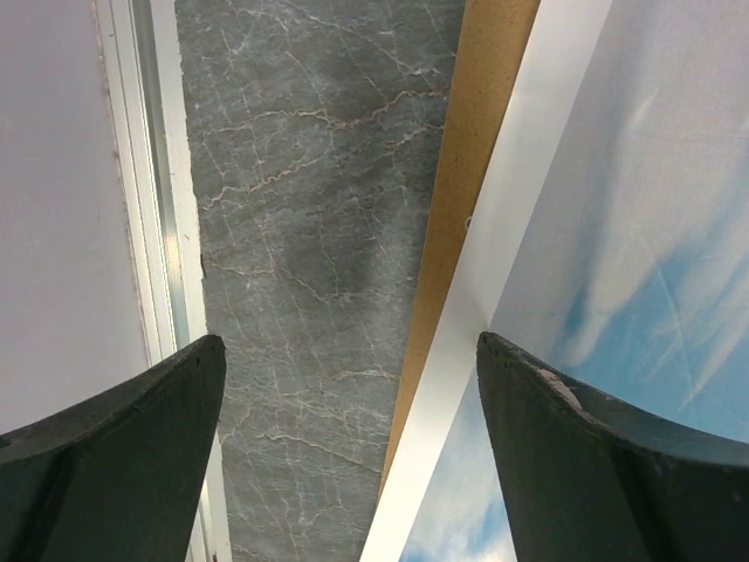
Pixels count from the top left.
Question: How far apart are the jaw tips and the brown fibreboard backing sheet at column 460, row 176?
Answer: approx 2 in

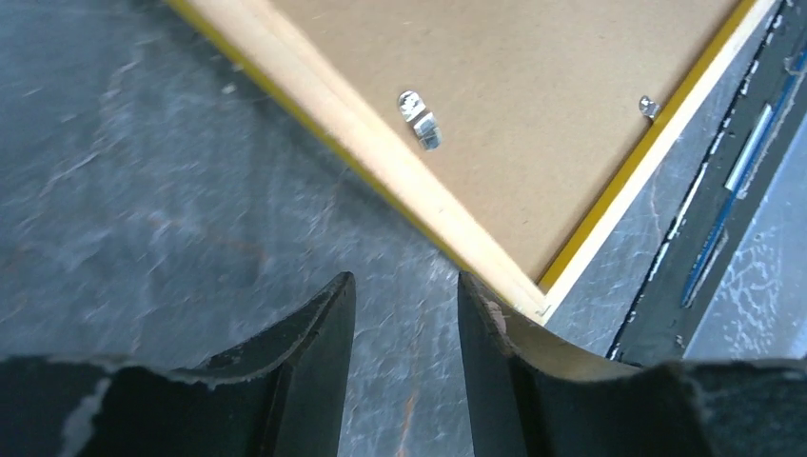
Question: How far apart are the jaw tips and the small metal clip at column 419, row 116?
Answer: approx 2 in

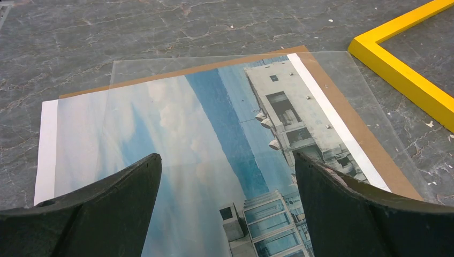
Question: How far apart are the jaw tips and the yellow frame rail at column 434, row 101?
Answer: approx 10 in

